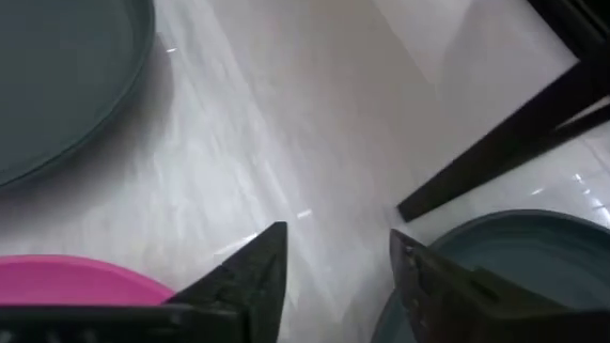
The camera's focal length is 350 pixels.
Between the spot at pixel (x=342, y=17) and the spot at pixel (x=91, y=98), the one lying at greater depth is the spot at pixel (x=342, y=17).
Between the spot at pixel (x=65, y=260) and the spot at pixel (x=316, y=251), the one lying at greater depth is the spot at pixel (x=316, y=251).
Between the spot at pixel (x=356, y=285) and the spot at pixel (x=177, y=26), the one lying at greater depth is the spot at pixel (x=177, y=26).
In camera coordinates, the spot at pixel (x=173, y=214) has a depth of 16 cm.
